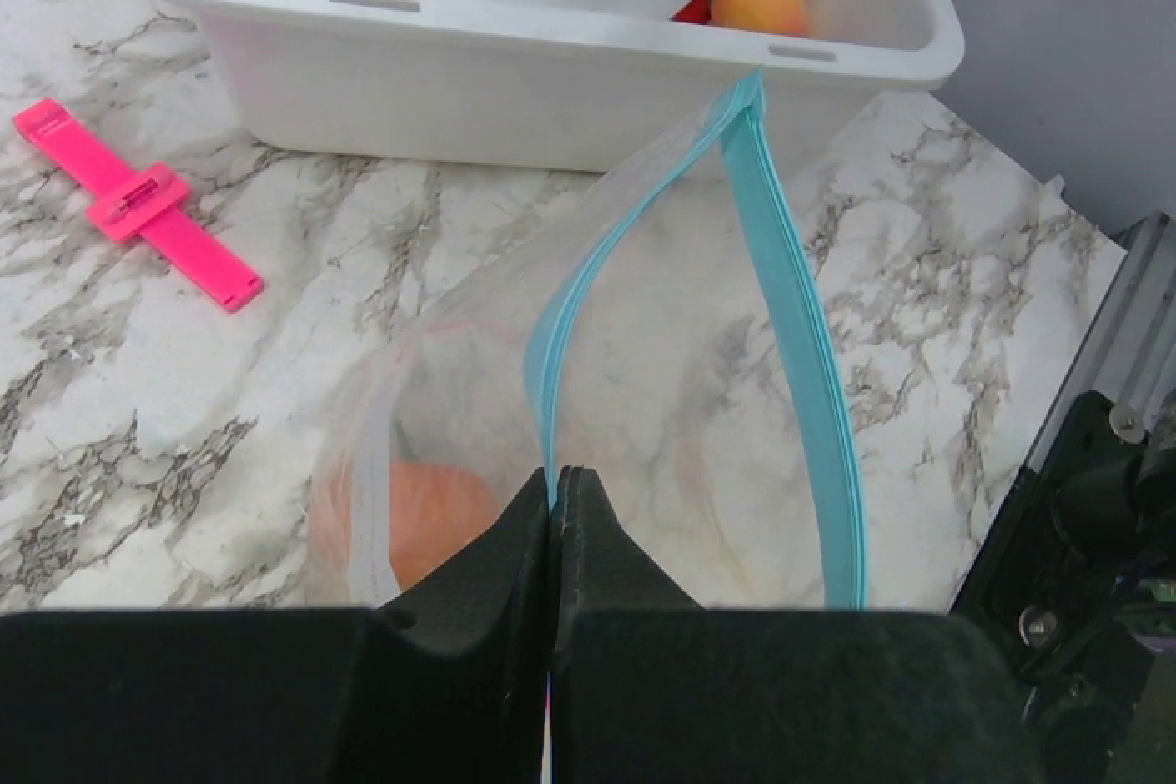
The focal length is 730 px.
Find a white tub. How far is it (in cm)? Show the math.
Location: (527, 74)
Opposite edges: (222, 77), (946, 77)
Span in pixels = 946 - 222 = 724 px
Physical span ≈ 38.0 cm
Distance from the camera = focal length · physical span / span in pixels = 730 · 38.0 / 724 = 38.3 cm
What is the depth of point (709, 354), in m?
0.459
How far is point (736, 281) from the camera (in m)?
0.483
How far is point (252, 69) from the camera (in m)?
0.355
